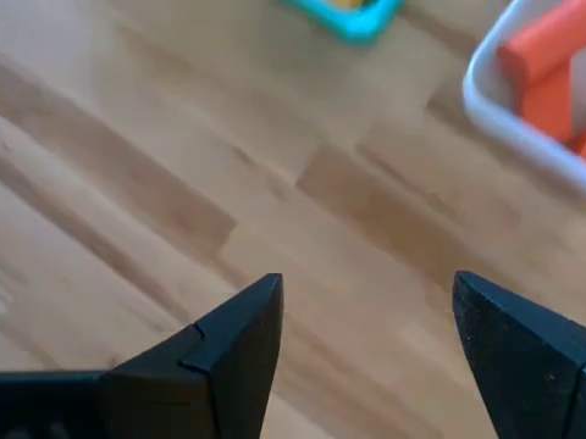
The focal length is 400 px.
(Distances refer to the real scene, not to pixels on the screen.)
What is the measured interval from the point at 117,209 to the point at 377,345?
0.22 m

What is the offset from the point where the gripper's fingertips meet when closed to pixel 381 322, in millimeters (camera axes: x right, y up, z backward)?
(42, -55, -172)

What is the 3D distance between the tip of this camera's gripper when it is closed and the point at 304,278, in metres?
0.18

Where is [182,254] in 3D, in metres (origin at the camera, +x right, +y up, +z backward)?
(-0.081, -0.026, -0.305)

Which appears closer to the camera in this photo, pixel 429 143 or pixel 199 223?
pixel 429 143

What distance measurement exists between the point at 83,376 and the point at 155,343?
0.30m

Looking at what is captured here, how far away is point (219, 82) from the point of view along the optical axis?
0.30m

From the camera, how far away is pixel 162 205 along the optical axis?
0.31 m

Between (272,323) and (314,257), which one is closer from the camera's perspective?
(272,323)

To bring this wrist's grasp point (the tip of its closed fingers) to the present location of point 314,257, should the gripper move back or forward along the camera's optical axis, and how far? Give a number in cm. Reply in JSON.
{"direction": "forward", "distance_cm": 17.8}

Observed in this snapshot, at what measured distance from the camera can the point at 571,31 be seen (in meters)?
0.20

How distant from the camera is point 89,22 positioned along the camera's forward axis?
0.32 meters

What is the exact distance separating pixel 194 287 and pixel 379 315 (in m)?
0.14

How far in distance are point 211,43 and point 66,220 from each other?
177 mm

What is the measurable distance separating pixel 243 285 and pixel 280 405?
94 mm

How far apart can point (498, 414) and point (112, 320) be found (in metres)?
0.30

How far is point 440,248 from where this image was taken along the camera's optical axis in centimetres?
26.0

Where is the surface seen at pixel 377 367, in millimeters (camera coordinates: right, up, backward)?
(62, -107, -281)

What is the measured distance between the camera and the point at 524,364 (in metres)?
0.07

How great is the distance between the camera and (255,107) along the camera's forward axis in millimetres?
289

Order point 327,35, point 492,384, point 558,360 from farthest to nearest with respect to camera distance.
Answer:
point 327,35
point 492,384
point 558,360

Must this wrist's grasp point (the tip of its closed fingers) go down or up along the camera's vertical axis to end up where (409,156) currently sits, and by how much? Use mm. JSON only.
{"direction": "up", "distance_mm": 62}

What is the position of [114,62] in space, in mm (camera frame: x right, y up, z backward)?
(-135, 119, -315)

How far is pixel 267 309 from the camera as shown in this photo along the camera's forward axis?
0.09m

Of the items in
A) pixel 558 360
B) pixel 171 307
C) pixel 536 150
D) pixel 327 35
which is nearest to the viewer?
pixel 558 360

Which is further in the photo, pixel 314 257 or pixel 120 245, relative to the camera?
pixel 120 245

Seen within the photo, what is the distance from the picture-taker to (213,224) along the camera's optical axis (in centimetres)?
29.9
